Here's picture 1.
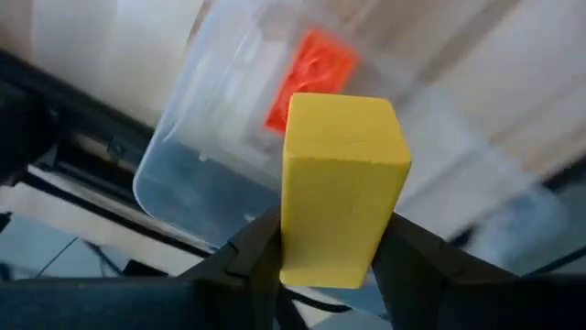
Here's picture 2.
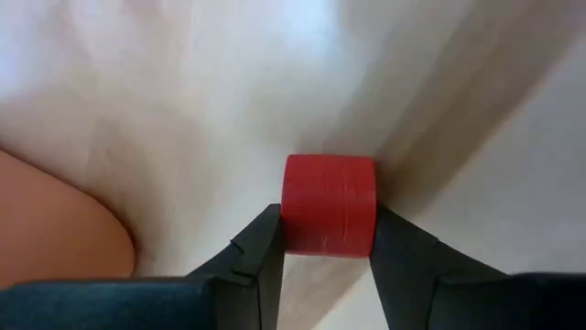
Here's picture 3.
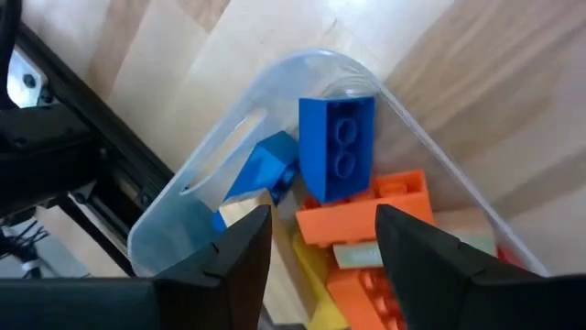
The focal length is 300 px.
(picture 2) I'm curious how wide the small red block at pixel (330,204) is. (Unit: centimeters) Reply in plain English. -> The small red block at pixel (330,204): about 2.8 centimeters.
